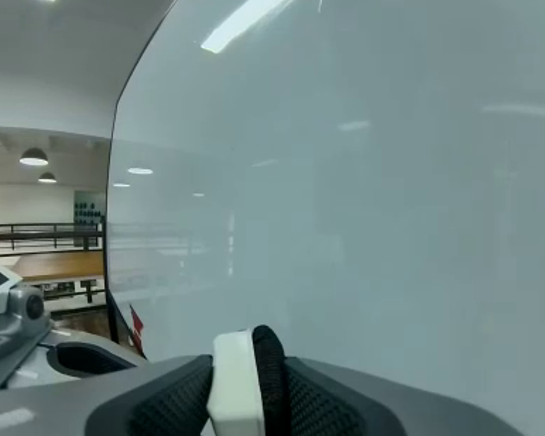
* **measured depth of the spot at (129, 172):** 49.4 centimeters
* **the spot at (322, 243) depth (from camera):** 13.0 centimeters
* **the spot at (339, 319)/the spot at (129, 287) closer to camera:** The spot at (339, 319)
* **estimated depth of the spot at (364, 196):** 11.5 centimeters
